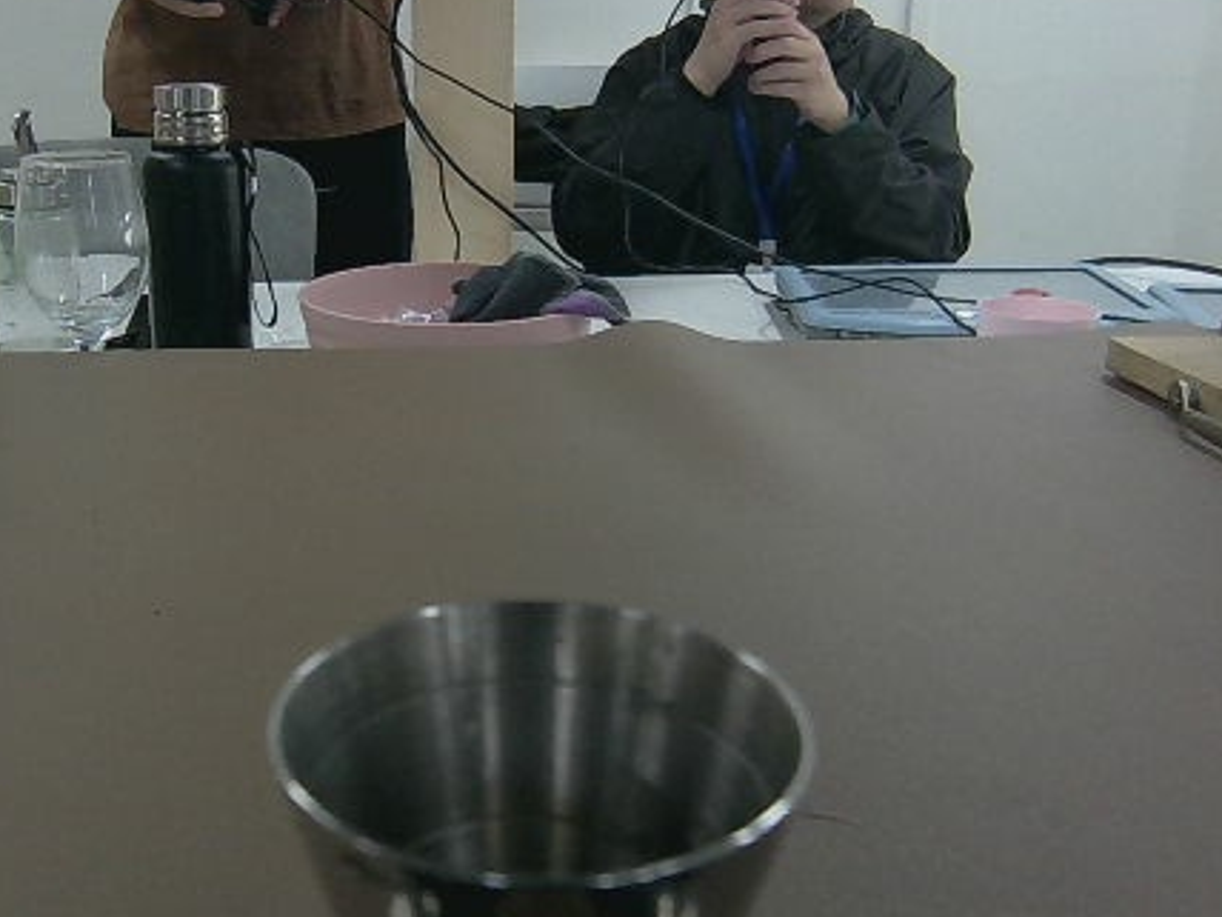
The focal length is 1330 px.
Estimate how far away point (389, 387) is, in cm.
63.3
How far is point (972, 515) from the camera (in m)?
0.474
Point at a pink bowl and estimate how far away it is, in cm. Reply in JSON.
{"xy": [346, 321], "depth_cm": 80.4}
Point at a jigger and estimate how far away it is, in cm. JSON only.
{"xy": [543, 798], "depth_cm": 19.1}
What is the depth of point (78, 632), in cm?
39.0
